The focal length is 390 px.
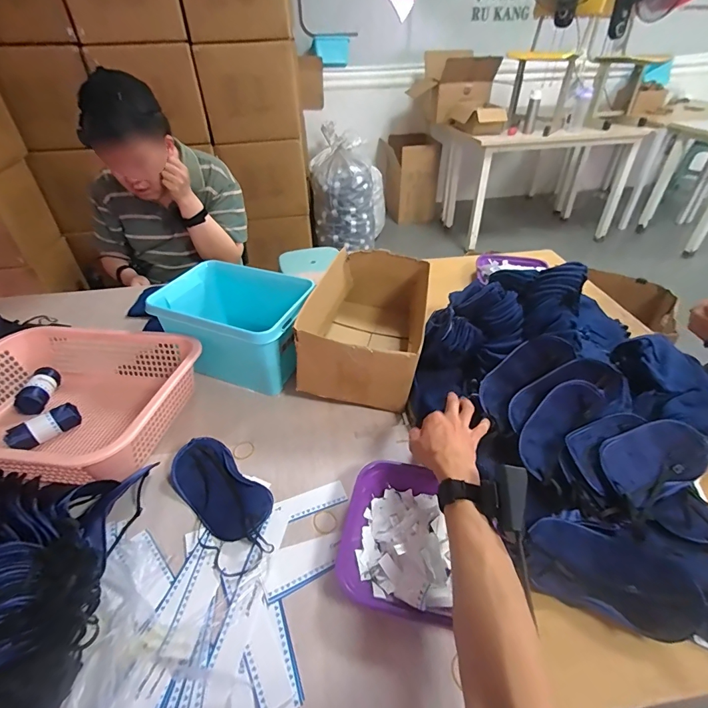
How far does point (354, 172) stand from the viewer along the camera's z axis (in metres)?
2.419

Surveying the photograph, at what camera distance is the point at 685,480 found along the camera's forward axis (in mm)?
535

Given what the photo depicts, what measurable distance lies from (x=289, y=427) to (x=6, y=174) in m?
2.087

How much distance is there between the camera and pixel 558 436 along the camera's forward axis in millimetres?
561

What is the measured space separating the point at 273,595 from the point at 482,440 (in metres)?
0.344

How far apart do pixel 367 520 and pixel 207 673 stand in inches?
9.20

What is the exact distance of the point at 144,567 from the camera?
493 millimetres

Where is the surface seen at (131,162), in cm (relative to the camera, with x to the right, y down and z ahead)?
(-53.4, -46.0, 94.0)

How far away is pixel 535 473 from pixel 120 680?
525 millimetres

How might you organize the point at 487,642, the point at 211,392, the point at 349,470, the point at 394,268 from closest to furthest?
1. the point at 487,642
2. the point at 349,470
3. the point at 211,392
4. the point at 394,268

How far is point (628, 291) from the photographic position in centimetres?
159.2

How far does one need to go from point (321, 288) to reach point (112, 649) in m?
0.574

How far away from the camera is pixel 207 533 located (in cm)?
52.2

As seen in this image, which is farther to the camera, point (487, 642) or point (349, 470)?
point (349, 470)

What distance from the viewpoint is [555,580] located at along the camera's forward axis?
468mm

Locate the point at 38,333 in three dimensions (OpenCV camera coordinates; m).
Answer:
(-0.610, -0.040, 0.758)

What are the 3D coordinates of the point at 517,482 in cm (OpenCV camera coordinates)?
(17.0, 13.4, 40.9)

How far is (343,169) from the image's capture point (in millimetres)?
2400

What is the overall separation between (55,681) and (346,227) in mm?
2507

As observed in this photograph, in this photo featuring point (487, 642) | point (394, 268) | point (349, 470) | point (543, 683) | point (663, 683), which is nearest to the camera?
point (543, 683)

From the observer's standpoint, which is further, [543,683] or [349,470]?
[349,470]

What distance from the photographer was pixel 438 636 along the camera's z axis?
0.429m

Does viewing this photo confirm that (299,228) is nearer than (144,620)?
No
